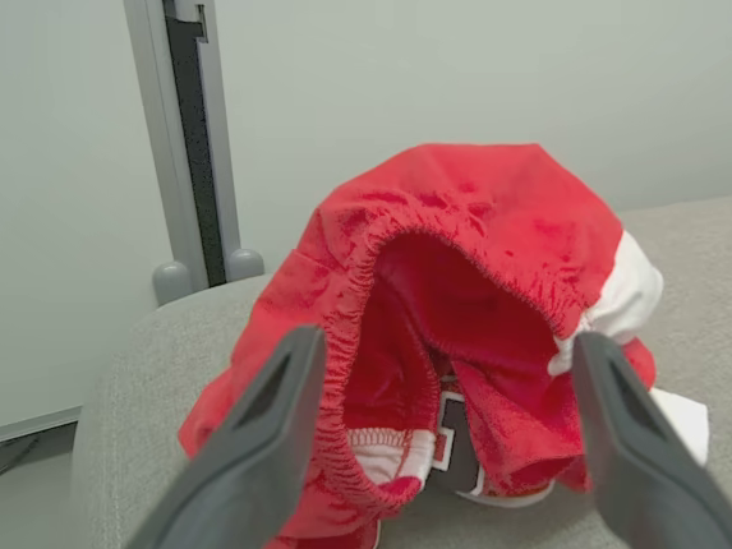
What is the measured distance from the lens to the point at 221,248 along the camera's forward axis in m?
0.744

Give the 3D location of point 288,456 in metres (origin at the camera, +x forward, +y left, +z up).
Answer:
(0.083, 0.010, -0.024)

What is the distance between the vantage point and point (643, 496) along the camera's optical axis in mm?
71

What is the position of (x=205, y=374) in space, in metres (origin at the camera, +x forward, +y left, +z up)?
(0.364, 0.090, -0.057)

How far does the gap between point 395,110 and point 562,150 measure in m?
0.259

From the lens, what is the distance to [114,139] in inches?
25.14

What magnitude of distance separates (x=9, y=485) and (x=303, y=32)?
1.999ft

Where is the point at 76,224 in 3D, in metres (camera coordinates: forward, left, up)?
(0.661, 0.284, 0.049)

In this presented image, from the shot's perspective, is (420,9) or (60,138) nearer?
(60,138)

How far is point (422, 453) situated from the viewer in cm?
21.9

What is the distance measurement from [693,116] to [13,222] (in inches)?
34.71

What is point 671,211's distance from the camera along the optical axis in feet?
1.807

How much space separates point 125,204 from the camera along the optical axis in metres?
0.671

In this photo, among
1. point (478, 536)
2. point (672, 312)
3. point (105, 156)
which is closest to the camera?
point (478, 536)

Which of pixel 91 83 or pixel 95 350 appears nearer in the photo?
pixel 91 83

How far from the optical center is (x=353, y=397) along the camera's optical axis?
218 millimetres

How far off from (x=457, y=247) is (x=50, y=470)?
75.3 cm

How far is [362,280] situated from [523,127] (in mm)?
668

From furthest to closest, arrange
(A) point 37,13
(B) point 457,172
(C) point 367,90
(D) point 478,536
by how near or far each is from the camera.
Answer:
(C) point 367,90 > (A) point 37,13 > (D) point 478,536 > (B) point 457,172

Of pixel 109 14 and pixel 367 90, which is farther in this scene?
pixel 367 90

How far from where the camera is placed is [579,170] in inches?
34.17

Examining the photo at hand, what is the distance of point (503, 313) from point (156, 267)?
574mm

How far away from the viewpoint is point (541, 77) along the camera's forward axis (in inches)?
30.31
